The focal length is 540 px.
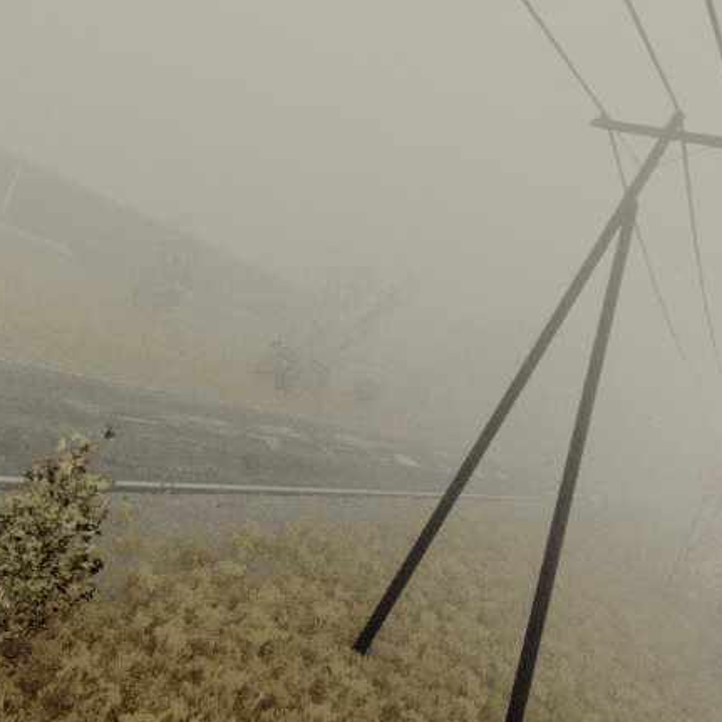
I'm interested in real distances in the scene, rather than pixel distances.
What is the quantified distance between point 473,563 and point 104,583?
1232cm

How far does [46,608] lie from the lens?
8193mm

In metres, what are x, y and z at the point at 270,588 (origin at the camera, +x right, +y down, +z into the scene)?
(-1.90, 4.84, 11.45)

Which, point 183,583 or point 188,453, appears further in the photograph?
point 188,453

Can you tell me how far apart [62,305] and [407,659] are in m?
22.6

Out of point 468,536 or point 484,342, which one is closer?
point 468,536

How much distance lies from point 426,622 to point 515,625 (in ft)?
12.1

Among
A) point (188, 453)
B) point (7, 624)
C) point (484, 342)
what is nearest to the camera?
point (7, 624)

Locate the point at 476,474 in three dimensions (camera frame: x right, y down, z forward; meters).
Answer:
(7.28, 7.15, 33.32)

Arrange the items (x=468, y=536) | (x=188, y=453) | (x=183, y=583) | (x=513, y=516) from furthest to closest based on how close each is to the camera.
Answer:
(x=513, y=516), (x=468, y=536), (x=188, y=453), (x=183, y=583)

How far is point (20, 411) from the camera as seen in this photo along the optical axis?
14.3 meters

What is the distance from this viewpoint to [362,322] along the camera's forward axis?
32671 millimetres

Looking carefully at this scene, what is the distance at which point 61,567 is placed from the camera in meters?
6.59

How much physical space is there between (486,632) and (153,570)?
8731 millimetres

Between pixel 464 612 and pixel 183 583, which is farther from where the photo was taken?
pixel 464 612

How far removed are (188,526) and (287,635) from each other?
13.1 feet

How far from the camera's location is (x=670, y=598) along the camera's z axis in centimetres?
2625
